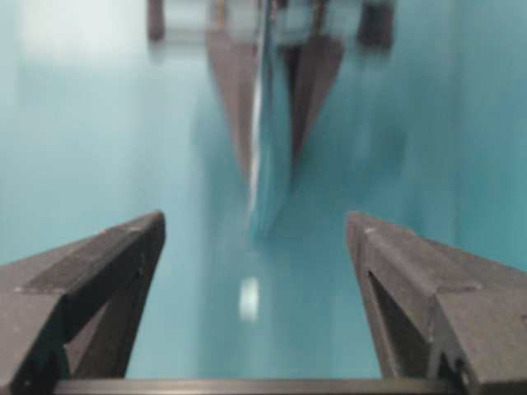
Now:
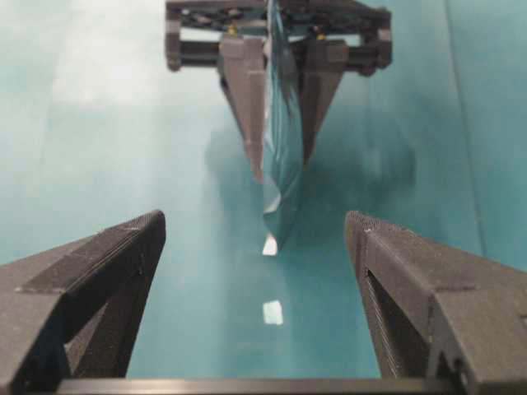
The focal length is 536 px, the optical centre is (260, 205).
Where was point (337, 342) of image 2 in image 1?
[313, 331]
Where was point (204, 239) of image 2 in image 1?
[189, 222]
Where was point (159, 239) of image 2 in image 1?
on the gripper
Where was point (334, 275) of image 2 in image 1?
[316, 264]
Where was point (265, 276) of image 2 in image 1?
[248, 262]
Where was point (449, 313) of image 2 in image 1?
on the gripper
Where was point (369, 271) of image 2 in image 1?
on the gripper
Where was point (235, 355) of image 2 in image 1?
[215, 339]
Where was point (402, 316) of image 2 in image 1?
on the gripper
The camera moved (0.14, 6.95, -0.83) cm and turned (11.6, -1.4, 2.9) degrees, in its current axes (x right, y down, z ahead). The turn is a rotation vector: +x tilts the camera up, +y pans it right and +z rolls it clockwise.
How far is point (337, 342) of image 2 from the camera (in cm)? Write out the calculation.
Same point in image 1: (313, 331)
Lens distortion: small
Without the rotation = (313, 331) rotated by (-11.6, 1.4, -2.9) degrees = (340, 450)
Disparity in y = 450 - 342 = 108 px
Pixels from centre = 450 - 205 = 245 px
Depth = (focal length * move down - pixels from centre * move ahead) / disparity = (536 * 6.95 - 245 * (-0.83)) / 108 = (3725.2 - (-203.35)) / 108 = 3928.55 / 108 = 36.4 cm
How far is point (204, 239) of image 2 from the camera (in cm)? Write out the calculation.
Same point in image 1: (189, 222)
Lens distortion: small
Without the rotation = (189, 222) rotated by (-11.6, 1.4, -2.9) degrees = (204, 336)
Disparity in y = 336 - 239 = 97 px
Pixels from centre = 336 - 205 = 131 px
Depth = (focal length * move down - pixels from centre * move ahead) / disparity = (536 * 6.95 - 131 * (-0.83)) / 97 = (3725.2 - (-108.73)) / 97 = 3833.93 / 97 = 39.5 cm
